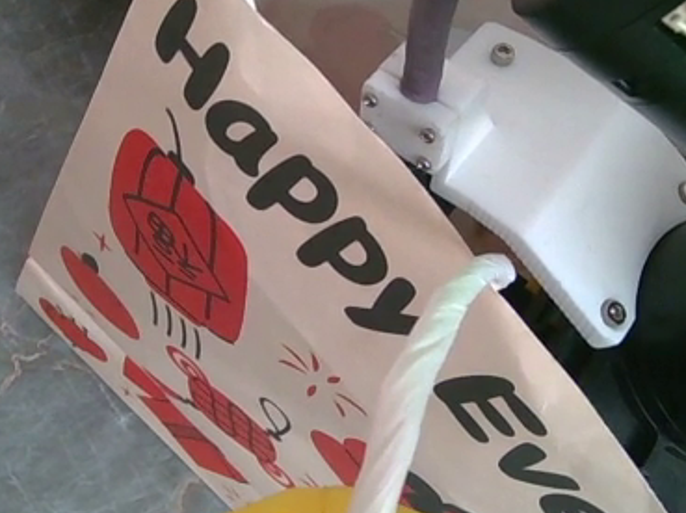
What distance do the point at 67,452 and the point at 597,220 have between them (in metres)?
0.252

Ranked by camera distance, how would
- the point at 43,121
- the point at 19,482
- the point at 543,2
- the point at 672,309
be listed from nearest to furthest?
the point at 543,2 → the point at 672,309 → the point at 19,482 → the point at 43,121

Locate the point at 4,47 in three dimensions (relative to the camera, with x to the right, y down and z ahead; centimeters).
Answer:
(-16.4, -10.1, 34.5)

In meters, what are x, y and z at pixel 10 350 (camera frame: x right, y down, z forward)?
(-0.146, 0.041, 0.314)

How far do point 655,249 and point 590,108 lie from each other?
0.035m

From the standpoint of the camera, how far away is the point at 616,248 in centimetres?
16.4

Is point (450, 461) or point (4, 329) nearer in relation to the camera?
point (450, 461)

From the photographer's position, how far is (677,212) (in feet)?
0.571

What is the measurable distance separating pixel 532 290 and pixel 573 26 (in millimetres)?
103

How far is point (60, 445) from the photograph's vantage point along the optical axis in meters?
0.315

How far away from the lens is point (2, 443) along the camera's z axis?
0.304 meters

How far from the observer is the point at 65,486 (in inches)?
12.28

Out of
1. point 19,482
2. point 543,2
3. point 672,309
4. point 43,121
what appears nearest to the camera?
point 543,2

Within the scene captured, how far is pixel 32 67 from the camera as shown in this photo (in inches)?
13.73

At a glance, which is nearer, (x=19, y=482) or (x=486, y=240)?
(x=486, y=240)

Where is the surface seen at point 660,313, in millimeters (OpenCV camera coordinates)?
(67, 12, 157)

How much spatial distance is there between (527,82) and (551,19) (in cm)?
8.5

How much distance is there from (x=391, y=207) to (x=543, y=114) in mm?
57

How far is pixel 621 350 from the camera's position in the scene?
16.4cm

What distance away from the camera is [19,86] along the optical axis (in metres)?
0.344

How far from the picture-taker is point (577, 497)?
14.3 centimetres

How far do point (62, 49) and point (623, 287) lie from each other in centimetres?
30.1

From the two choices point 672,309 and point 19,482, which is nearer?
point 672,309
